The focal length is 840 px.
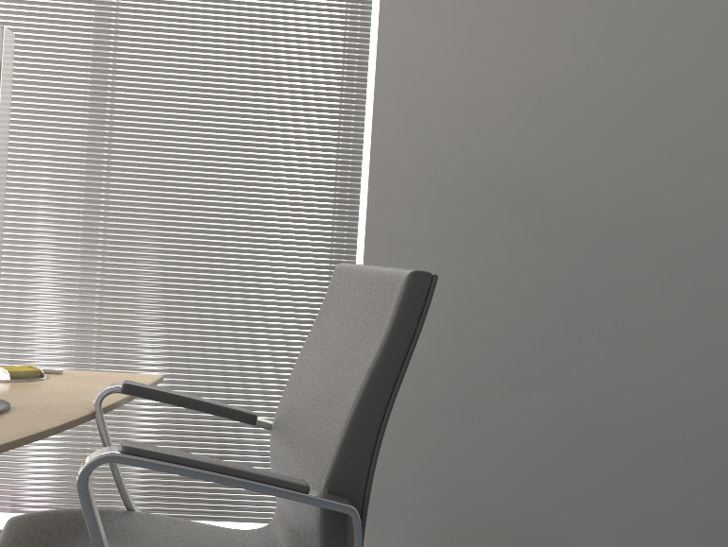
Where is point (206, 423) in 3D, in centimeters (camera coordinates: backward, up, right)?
(-301, -53, -56)

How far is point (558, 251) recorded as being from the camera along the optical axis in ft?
9.74

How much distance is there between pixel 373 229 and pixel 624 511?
136 cm

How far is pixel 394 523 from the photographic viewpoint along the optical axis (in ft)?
9.75

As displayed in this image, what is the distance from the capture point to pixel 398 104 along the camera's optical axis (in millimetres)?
2940

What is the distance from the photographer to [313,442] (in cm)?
139

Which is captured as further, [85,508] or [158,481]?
[158,481]

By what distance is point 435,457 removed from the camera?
9.75ft

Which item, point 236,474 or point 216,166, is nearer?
point 236,474

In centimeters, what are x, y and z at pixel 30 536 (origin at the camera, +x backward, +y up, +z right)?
(-147, -45, -58)

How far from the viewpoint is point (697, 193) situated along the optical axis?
2.98 meters

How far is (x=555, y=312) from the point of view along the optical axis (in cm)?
297

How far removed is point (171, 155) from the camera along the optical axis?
2987 millimetres

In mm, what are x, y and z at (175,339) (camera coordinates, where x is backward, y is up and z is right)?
(-3005, -235, -671)

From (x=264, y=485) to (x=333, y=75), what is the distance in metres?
2.08

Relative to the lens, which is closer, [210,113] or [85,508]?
[85,508]

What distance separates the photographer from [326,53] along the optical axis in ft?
9.84

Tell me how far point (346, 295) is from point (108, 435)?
543mm

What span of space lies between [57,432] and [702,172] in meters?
2.39

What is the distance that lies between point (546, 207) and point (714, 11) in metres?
0.94

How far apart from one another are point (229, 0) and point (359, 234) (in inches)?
37.5
